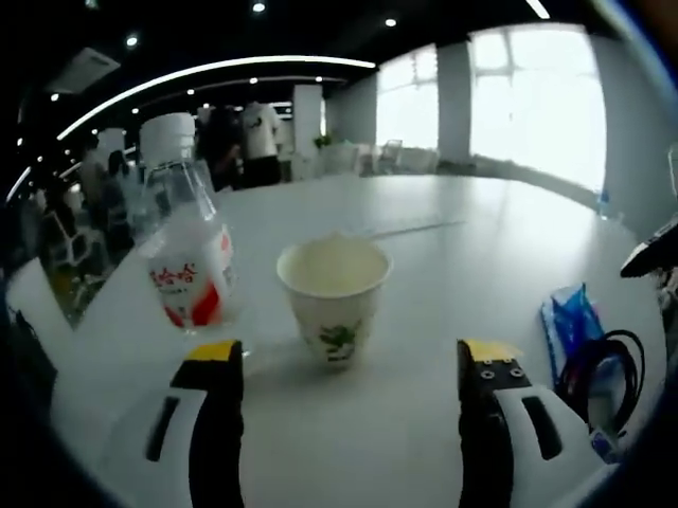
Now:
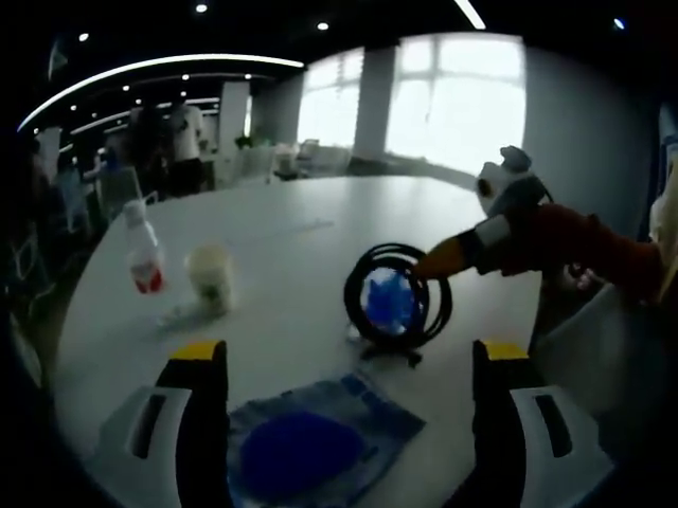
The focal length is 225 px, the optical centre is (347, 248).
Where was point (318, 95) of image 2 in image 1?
[394, 96]
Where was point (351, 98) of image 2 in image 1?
[430, 98]
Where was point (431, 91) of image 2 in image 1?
[510, 88]
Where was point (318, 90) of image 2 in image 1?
[393, 90]
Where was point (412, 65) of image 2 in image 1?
[487, 60]
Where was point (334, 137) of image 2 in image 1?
[415, 139]
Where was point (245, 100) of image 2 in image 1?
[318, 102]
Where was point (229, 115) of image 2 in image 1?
[303, 118]
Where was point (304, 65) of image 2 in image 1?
[376, 65]
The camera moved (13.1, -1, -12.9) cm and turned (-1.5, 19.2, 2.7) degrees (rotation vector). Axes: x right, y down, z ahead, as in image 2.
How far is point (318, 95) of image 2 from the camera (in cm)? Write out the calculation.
Match in image 1: (394, 96)
Lens distortion: too large to triangulate
Estimated depth ≈ 343.4 cm
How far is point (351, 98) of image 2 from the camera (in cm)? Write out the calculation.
Match in image 1: (430, 98)
Lens distortion: too large to triangulate
Estimated depth ≈ 292.2 cm
